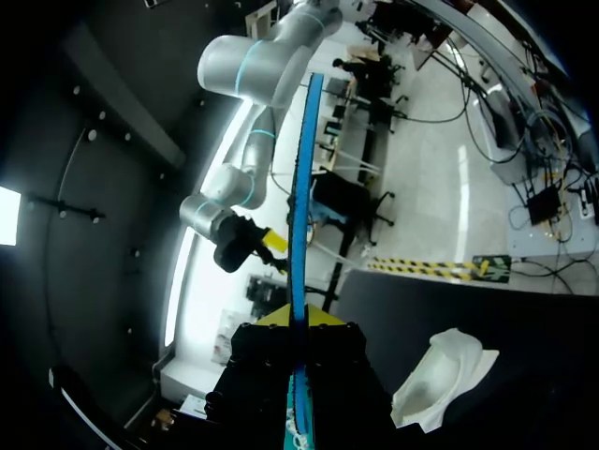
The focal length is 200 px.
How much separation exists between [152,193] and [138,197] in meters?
0.287

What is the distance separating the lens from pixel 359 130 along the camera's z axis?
11.051ft

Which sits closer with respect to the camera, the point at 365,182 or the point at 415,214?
the point at 415,214

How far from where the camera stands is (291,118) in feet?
11.105

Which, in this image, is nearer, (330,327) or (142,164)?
(330,327)

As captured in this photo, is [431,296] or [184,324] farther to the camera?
[184,324]

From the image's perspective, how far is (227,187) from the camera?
49.1cm

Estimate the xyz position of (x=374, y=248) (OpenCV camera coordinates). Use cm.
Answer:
(89.6, 22.5, 224.4)

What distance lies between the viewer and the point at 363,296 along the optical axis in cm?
63.9

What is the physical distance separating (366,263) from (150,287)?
3.468 meters

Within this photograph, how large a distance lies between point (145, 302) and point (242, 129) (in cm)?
362.8

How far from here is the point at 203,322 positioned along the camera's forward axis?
2880mm

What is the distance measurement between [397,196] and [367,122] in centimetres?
221.5

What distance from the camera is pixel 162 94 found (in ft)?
5.910

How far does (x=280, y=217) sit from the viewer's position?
3.176 meters

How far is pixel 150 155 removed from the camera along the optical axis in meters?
1.932

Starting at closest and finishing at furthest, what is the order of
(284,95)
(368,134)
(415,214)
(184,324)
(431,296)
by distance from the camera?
(284,95), (431,296), (415,214), (184,324), (368,134)

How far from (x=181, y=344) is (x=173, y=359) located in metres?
0.415

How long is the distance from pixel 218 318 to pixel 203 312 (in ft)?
0.956

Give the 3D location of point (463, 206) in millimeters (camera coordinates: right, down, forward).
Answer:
(1117, -159, 1000)

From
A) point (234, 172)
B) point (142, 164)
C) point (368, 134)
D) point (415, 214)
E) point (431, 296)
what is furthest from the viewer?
point (368, 134)

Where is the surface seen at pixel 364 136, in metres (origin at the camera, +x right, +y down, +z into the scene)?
(1.245, -1.804, 3.371)

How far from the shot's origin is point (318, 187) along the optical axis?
197.3 centimetres
